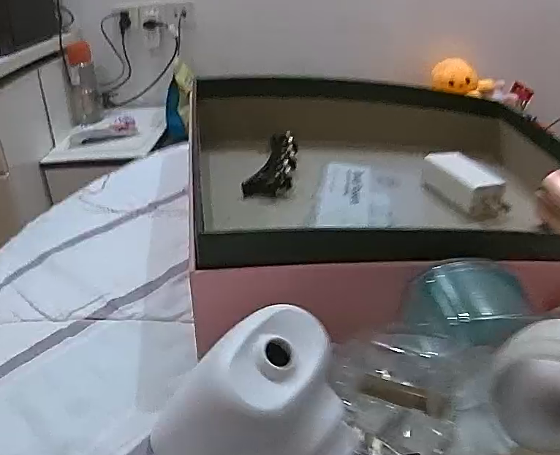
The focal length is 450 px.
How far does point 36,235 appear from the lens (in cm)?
24.5

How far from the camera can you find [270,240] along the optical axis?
15.3 cm

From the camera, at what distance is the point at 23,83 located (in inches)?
38.03

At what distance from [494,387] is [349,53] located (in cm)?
131.5

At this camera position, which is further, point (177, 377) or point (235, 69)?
point (235, 69)

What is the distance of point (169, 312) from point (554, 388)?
15.7cm

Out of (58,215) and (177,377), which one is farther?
(58,215)

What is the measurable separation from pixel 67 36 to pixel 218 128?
1.12 meters

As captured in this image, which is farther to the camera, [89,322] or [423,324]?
[89,322]

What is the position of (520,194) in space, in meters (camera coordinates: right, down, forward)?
(0.201, -0.037, 0.338)

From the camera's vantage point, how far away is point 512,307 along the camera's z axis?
0.501ft

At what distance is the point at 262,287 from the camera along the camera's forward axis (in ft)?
0.53

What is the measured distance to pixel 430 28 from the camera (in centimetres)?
124.0

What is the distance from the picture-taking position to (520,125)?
1.171 feet

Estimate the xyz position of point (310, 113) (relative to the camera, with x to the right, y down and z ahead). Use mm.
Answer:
(27, -95, 366)

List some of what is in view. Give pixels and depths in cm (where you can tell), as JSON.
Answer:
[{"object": "striped tabletop", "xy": [76, 359], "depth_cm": 16.5}, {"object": "pink box", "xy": [281, 293]}, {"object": "white plug adapter", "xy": [255, 407], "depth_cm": 10.4}]

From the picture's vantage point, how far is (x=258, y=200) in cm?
28.2

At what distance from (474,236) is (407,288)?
3.4 centimetres
